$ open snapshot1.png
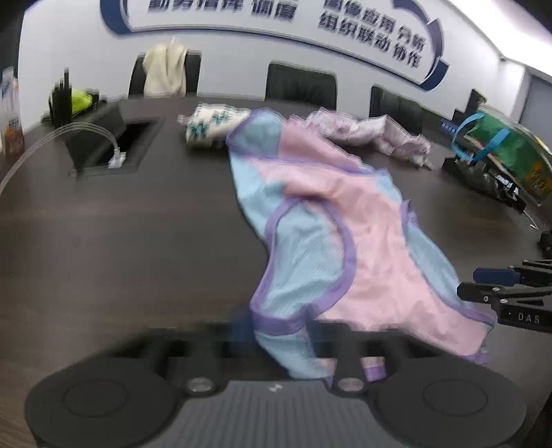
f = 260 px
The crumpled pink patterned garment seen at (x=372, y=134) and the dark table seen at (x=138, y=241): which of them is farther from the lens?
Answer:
the crumpled pink patterned garment
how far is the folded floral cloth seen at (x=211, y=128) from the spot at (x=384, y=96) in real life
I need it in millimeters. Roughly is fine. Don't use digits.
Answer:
one thousand five hundred forty-five millimetres
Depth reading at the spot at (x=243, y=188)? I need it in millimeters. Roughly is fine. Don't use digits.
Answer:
two hundred seventy-seven millimetres
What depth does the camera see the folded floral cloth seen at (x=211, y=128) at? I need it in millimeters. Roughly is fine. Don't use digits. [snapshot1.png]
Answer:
three hundred forty-four millimetres
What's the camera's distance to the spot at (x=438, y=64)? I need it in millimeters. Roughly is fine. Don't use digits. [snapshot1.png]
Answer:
two thousand one hundred twenty-three millimetres
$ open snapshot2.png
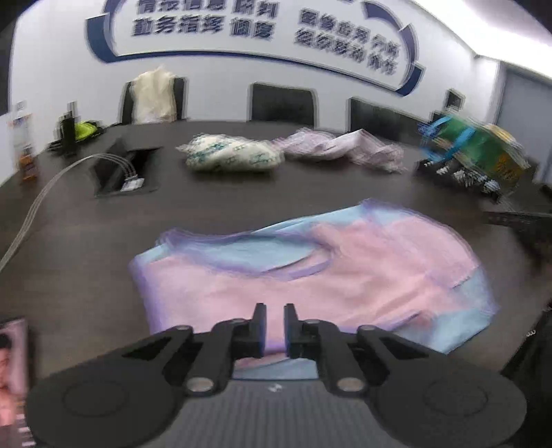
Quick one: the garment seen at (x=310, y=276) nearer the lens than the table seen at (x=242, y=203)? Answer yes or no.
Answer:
yes
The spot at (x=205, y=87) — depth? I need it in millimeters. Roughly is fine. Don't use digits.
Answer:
two thousand seventy-eight millimetres
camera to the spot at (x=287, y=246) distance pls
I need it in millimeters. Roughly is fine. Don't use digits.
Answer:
three hundred sixteen millimetres
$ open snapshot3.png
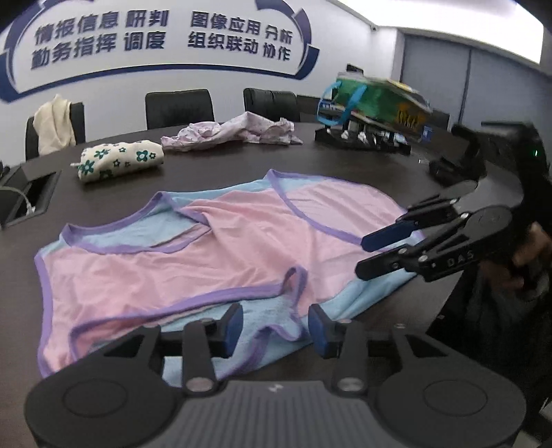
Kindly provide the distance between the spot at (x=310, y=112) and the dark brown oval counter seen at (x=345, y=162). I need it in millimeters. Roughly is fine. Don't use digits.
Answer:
two thousand seven hundred ninety-five millimetres
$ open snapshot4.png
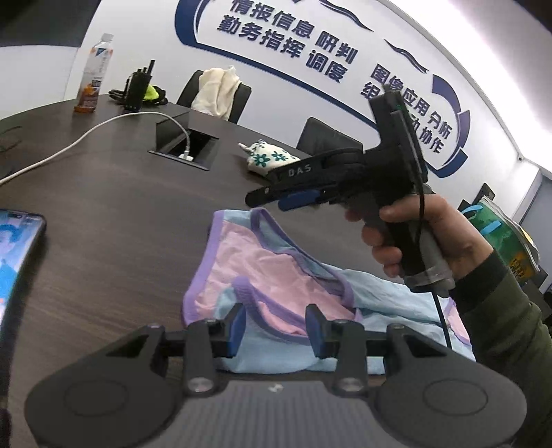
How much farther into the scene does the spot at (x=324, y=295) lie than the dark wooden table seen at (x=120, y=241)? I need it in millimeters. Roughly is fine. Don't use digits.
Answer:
fifty-nine millimetres
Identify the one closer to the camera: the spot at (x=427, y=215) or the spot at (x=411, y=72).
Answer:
the spot at (x=427, y=215)
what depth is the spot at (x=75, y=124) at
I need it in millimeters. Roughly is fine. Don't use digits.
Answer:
three hundred fifty-three millimetres
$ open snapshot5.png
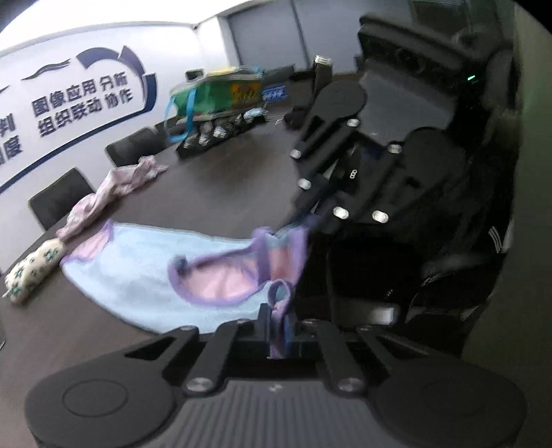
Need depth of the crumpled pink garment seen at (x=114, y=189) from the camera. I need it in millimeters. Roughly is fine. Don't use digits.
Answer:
six hundred seventy-five millimetres
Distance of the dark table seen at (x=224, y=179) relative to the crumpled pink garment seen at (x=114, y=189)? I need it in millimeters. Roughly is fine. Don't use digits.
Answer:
four hundred thirty-four millimetres
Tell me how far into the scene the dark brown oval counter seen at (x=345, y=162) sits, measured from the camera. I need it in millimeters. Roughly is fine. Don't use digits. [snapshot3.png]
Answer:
six hundred forty-five millimetres
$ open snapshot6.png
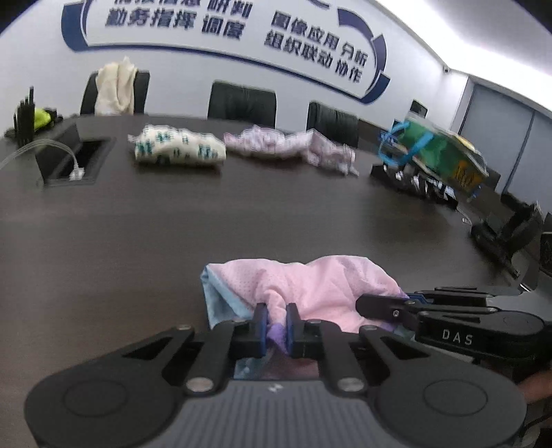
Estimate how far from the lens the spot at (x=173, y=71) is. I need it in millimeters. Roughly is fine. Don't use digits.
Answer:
one thousand eight hundred seventy-six millimetres
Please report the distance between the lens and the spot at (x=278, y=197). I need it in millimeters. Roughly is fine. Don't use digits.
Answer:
four hundred fifty-three millimetres
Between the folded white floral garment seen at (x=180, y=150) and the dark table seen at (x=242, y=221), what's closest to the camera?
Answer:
the dark table
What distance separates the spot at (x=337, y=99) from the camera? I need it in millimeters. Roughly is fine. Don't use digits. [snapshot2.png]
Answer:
two thousand five hundred forty-eight millimetres
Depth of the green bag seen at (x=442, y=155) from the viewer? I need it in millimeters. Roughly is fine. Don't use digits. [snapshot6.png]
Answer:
six hundred forty-eight millimetres
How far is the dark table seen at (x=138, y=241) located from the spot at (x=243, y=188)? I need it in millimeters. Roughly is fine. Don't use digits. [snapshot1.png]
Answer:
one hundred thirty millimetres
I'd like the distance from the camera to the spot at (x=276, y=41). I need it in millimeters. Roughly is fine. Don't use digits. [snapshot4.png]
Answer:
one thousand nine hundred sixteen millimetres
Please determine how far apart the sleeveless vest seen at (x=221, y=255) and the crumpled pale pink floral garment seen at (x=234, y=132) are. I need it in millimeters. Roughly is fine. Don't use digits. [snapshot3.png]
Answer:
four hundred ninety-two millimetres
